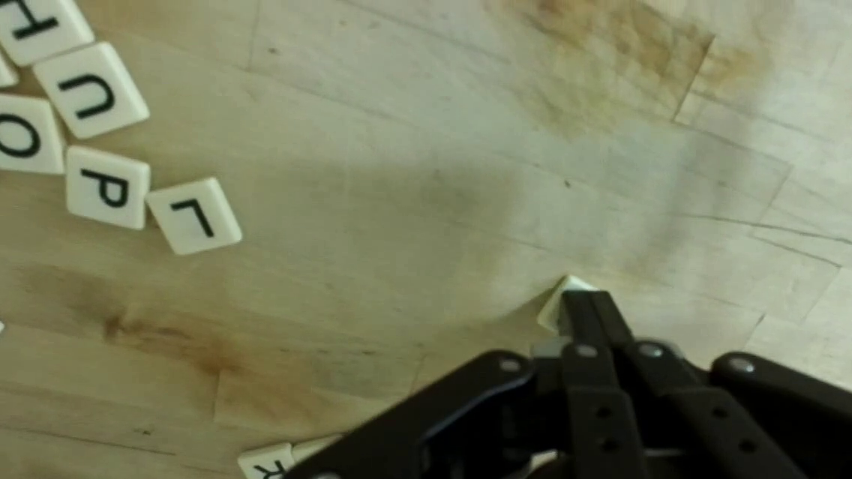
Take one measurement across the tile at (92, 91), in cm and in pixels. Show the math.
True size ≈ 2.0 cm
Edge pixels: (58, 110), (127, 72)
Apparent size = sqrt((127 - 58)^2 + (110 - 72)^2) = 79 px
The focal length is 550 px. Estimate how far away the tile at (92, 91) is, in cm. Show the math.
Distance from the camera = focal length * true size / apparent size = 550 * 2.0 / 79 = 13.9 cm
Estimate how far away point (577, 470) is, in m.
0.081
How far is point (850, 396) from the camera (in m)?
0.109
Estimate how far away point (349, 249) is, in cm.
16.2
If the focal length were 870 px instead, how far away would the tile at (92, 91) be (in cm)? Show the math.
Distance from the camera = focal length * true size / apparent size = 870 * 2.0 / 79 = 22.0 cm
